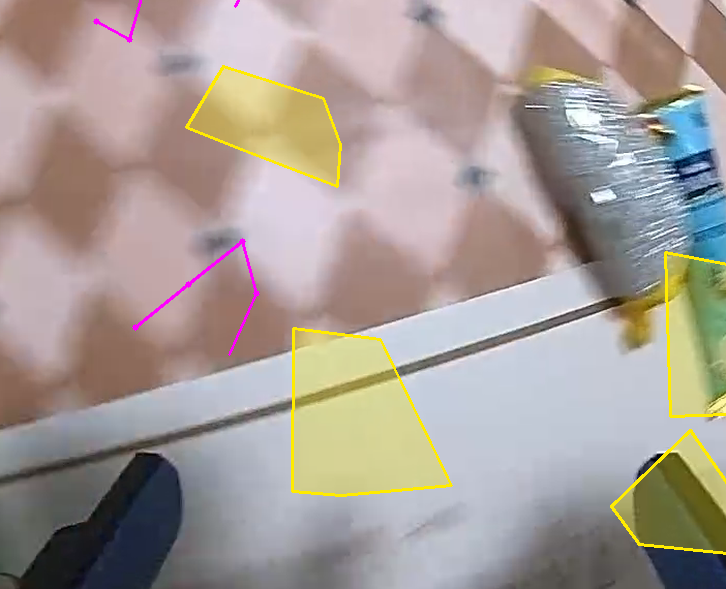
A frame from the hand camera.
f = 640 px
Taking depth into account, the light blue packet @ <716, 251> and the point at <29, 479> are thirty-five centimetres apart.
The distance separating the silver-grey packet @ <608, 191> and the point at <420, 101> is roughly ten centimetres.
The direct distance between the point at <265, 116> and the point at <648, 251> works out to eighteen centimetres.
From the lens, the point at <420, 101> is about twenty-nine centimetres away.
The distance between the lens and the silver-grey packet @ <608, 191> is twenty-seven centimetres.
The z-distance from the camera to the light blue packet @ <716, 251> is twenty-nine centimetres.
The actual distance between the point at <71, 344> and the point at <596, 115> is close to twenty-six centimetres.
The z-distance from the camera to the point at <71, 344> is twenty-six centimetres.
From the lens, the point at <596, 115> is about twenty-six centimetres away.
